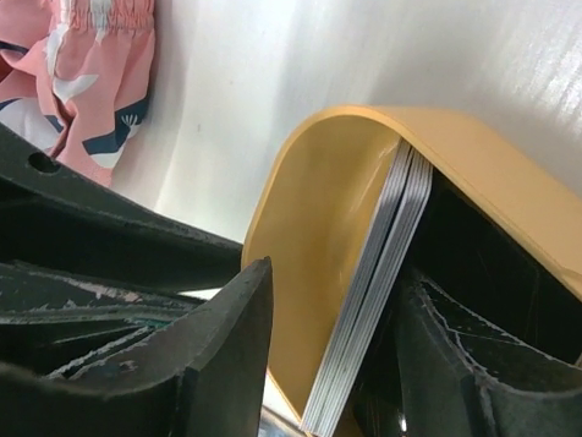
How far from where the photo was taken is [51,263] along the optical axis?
0.620ft

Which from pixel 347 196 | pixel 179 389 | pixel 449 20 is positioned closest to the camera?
pixel 179 389

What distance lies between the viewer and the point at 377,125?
5.96 inches

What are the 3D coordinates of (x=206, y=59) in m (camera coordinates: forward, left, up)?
(0.264, 0.041, 0.079)

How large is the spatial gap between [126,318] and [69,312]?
0.050 feet

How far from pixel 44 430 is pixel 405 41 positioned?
15.7 centimetres

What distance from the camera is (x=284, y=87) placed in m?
0.220

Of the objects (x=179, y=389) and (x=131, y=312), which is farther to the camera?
(x=131, y=312)

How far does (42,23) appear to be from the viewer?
13.39 inches

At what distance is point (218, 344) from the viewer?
0.286 feet

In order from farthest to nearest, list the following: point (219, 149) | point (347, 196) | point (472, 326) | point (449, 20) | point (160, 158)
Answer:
point (160, 158)
point (219, 149)
point (347, 196)
point (449, 20)
point (472, 326)

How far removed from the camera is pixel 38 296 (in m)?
0.149

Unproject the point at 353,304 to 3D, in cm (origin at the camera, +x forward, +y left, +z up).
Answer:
(14.9, -1.8, -2.4)

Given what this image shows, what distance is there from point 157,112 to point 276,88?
114mm

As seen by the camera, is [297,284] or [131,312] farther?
[297,284]

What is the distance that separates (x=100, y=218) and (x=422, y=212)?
101mm

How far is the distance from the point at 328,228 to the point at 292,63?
0.234 feet

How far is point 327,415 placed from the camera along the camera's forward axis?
155 mm

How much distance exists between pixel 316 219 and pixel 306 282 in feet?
0.084

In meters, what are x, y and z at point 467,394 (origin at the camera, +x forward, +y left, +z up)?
(0.062, -0.021, -0.021)

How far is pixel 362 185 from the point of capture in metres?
0.179

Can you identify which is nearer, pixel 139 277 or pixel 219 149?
pixel 139 277

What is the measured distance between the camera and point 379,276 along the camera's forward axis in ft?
0.464
